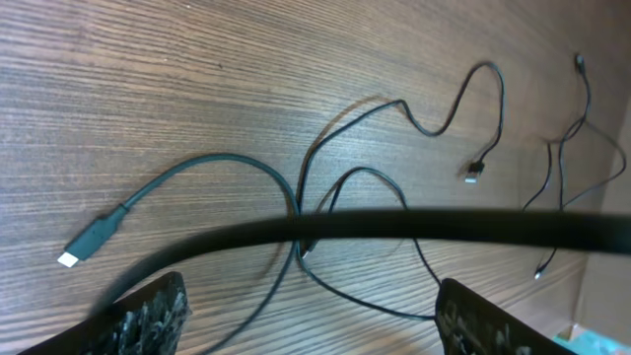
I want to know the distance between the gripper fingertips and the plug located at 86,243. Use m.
0.144

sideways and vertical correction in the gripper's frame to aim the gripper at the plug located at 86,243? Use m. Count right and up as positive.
[-0.123, -0.034]

